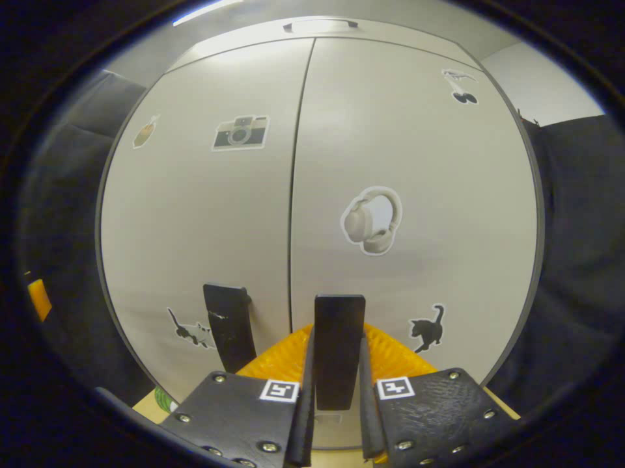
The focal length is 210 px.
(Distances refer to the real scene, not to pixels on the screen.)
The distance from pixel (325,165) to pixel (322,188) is 0.8 in.
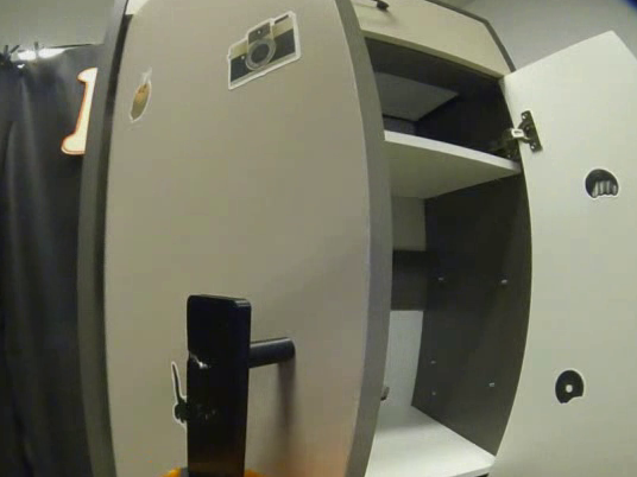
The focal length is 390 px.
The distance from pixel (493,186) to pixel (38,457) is 48.9 in.
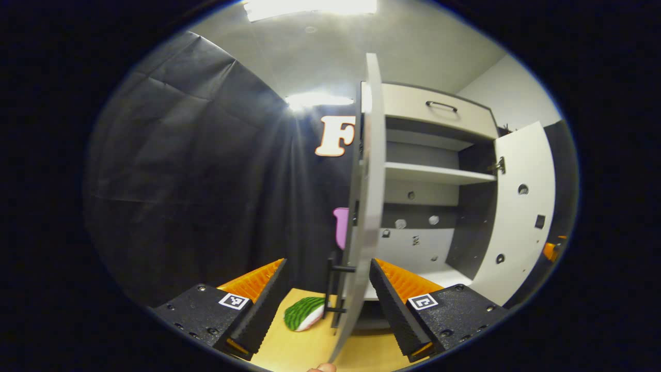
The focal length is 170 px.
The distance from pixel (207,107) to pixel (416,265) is 43.6 in.
